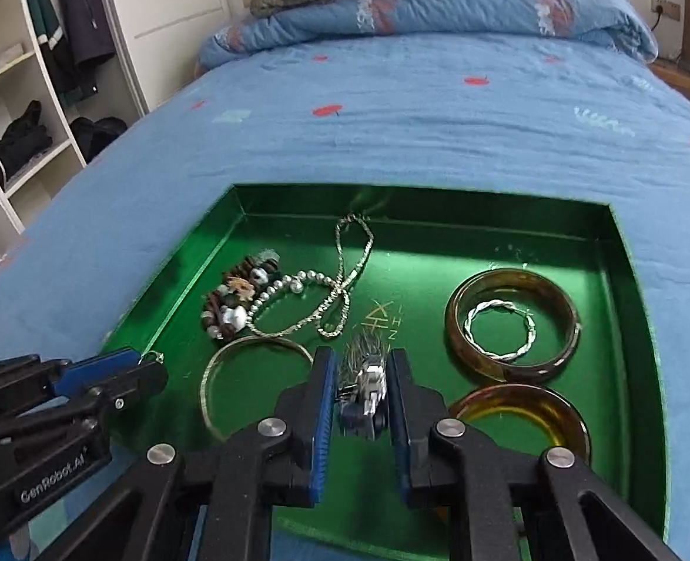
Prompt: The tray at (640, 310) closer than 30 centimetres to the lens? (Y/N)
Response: Y

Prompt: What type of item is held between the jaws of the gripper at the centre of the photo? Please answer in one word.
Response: Jewellery

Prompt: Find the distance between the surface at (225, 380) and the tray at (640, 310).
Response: 23.2 centimetres

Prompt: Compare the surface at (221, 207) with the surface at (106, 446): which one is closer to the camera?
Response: The surface at (106, 446)

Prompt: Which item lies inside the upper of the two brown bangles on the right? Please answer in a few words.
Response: A thin, twisted silver-coloured bangle

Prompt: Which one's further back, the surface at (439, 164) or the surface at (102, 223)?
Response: The surface at (102, 223)

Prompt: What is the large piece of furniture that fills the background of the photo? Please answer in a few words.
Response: A bed with blue bedding

